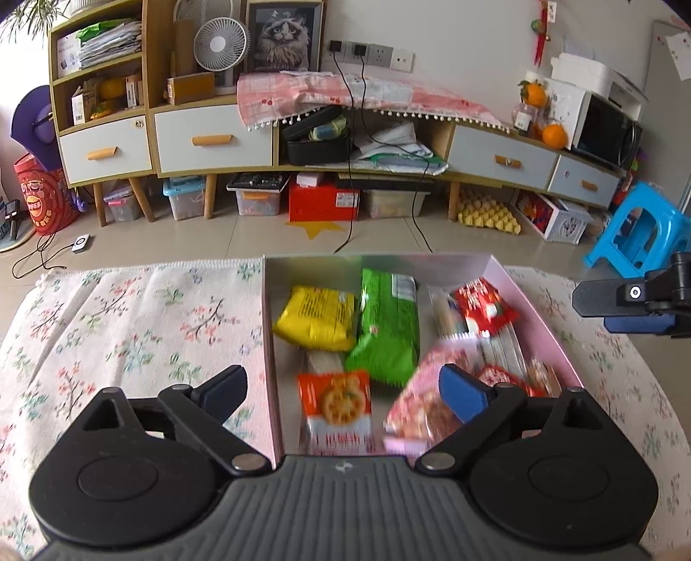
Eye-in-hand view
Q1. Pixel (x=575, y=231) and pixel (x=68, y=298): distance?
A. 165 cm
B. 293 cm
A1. A

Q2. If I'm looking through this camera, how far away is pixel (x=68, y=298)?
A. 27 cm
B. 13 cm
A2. A

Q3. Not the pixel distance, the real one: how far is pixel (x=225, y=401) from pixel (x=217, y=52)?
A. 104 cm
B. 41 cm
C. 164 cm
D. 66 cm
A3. A

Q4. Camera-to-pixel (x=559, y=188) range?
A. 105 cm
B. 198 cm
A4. A

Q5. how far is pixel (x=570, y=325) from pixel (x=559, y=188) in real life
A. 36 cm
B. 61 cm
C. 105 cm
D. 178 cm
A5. C

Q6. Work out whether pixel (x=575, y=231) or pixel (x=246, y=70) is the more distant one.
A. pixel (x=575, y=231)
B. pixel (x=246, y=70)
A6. A

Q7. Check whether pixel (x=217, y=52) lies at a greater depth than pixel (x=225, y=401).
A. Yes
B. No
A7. A

